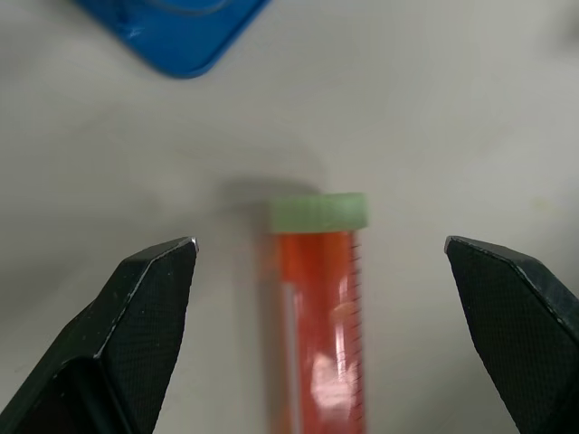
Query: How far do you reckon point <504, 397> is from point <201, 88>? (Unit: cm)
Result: 12.9 centimetres
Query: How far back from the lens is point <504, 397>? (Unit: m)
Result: 0.074 metres
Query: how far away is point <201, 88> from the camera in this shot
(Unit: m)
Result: 0.131 metres
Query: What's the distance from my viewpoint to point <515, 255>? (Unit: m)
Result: 0.077 metres
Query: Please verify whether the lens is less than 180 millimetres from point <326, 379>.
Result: yes
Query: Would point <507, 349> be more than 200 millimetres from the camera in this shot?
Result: no
